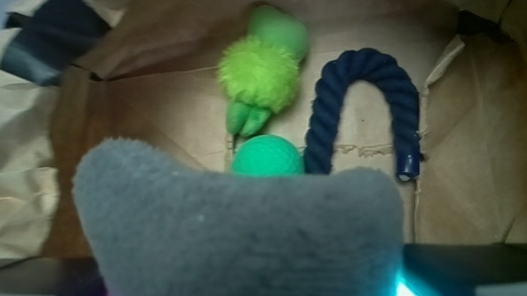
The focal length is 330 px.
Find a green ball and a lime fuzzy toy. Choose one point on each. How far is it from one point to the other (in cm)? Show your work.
Green ball: pixel (266, 158), depth ≈ 16.9 cm
Lime fuzzy toy: pixel (258, 73), depth ≈ 17.4 cm
Gap across the image ≈ 4.6 cm
Depth gap = 17.4 − 16.9 = 0.5 cm
Total distance = √(gap across the image² + depth gap²) = √(4.6² + 0.5²) = 4.6 cm
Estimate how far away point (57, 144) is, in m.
0.139
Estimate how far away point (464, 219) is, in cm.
18.9
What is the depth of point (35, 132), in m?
0.122
